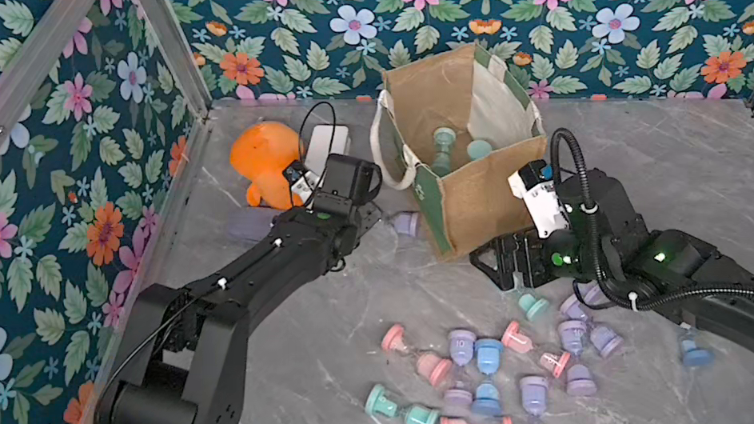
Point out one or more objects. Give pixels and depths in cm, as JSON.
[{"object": "purple hourglass", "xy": [461, 341], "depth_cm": 87.1}, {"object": "teal hourglass near bag", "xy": [444, 136], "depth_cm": 112.3}, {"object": "blue hourglass", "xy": [488, 351], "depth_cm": 87.7}, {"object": "purple hourglass right pair", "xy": [604, 341], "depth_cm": 87.7}]
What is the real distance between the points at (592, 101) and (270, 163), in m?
0.670
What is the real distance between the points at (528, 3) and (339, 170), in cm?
54.6
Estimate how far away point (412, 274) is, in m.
0.975
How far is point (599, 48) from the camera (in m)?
1.164
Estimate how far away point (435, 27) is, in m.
1.126
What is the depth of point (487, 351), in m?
0.877
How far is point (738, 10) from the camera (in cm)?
110.3
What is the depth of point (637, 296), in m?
0.575
